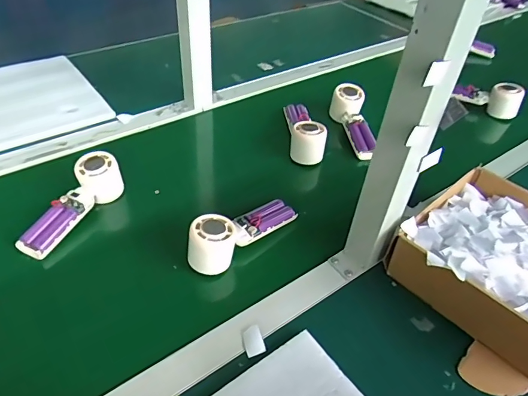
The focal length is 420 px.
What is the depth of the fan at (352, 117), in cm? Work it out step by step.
Opposite edges: (343, 82), (361, 160)
Physical span ≈ 14.3 cm
Apparent span = √((361 - 343)² + (160 - 82)²) = 80 px
Distance from the camera = focal length × physical span / apparent span = 420 × 14.3 / 80 = 75.1 cm
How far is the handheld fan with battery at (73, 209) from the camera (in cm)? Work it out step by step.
Opposite edges: (15, 246), (118, 163)
Physical span ≈ 17.8 cm
Apparent span = √((118 - 15)² + (246 - 163)²) = 132 px
Distance from the camera = focal length × physical span / apparent span = 420 × 17.8 / 132 = 56.6 cm
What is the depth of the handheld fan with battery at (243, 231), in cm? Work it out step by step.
Opposite edges: (189, 265), (279, 199)
Physical span ≈ 14.6 cm
Apparent span = √((279 - 189)² + (265 - 199)²) = 112 px
Distance from the camera = focal length × physical span / apparent span = 420 × 14.6 / 112 = 54.8 cm
